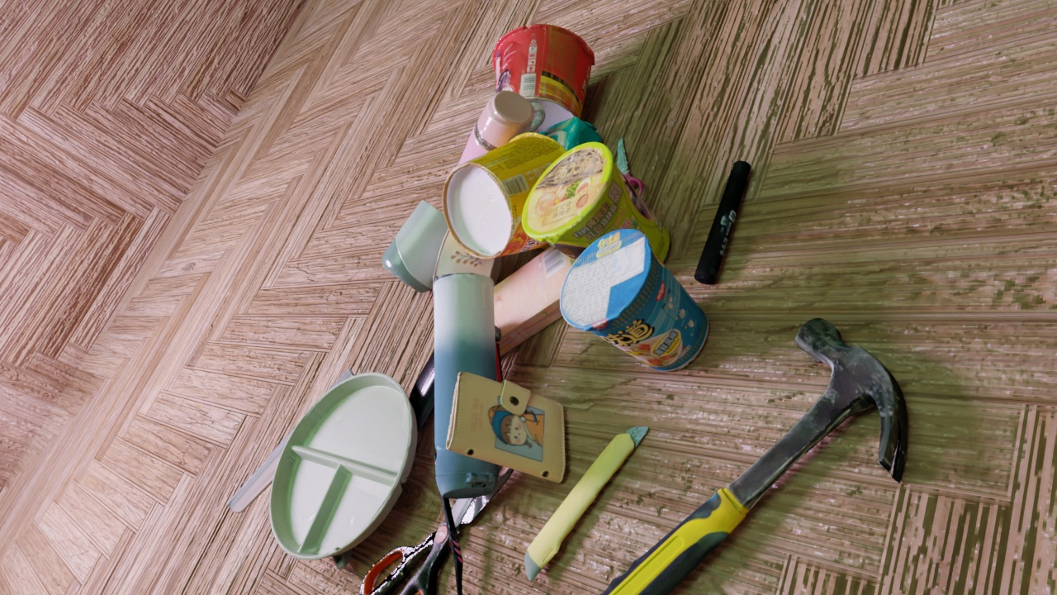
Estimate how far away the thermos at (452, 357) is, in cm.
75.7
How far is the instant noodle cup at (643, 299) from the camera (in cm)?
66.5
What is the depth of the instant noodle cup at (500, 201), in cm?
85.7
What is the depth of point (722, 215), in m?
0.707
